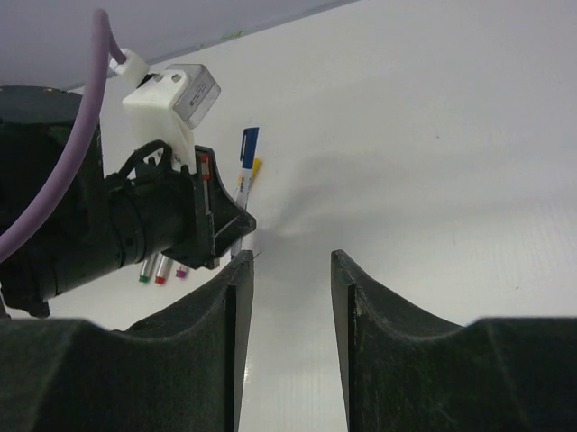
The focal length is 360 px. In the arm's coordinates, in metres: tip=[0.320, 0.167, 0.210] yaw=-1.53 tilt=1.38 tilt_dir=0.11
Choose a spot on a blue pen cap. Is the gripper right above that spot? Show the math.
Blue pen cap: at (251, 134)
Going straight down, the gripper lands at: (376, 332)
Offset right in the image ≈ -0.085 m
Offset up in the image ≈ 0.179 m
Image right, in the arm's axes = (cos(yaw), sin(yaw)) = (cos(-1.53), sin(-1.53)) = (0.041, -0.999)
Image up, in the arm's axes = (-sin(yaw), cos(yaw)) = (0.999, 0.041)
Move = offset right × image right + offset up × image up = -0.085 × (0.041, -0.999) + 0.179 × (0.999, 0.041) = (0.175, 0.092) m
Goal = tip + move = (0.320, 0.167) + (0.175, 0.092) = (0.495, 0.259) m
Length of the move = √(0.175² + 0.092²) = 0.198 m
Lined up (within 0.02 m)? 0.198 ≥ 0.02, so no
